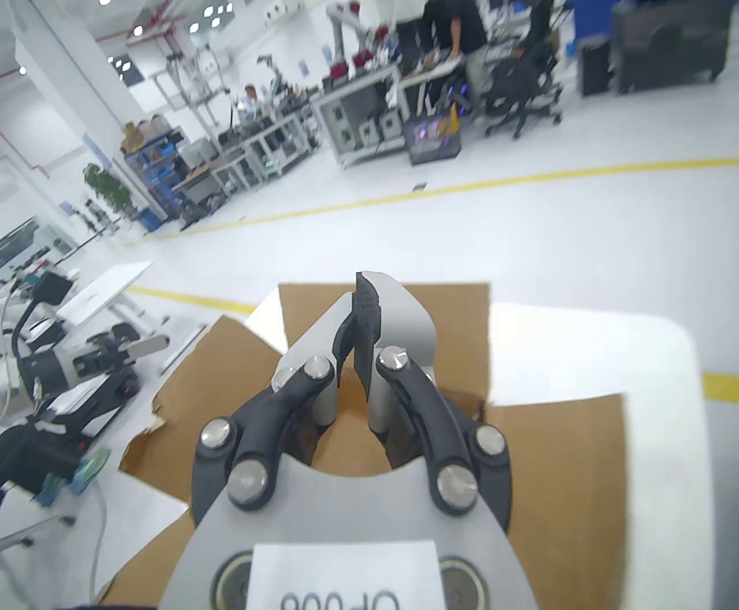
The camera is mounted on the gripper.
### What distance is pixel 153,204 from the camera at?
4.52 m

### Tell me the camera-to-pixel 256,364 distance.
0.44 m

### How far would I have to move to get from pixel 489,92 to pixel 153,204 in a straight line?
5.10 m

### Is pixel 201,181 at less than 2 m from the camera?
no

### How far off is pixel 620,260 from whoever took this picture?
1.16 m

